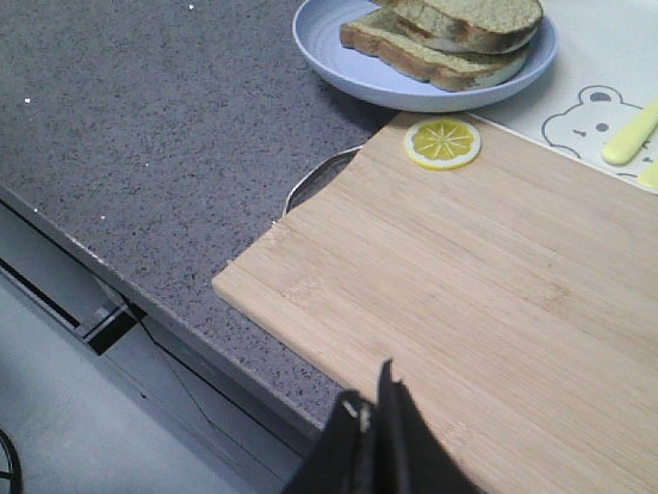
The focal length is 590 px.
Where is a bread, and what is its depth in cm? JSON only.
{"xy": [376, 35], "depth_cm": 49.5}
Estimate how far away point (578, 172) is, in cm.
42.6
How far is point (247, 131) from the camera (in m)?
0.492
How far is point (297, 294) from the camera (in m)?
0.377
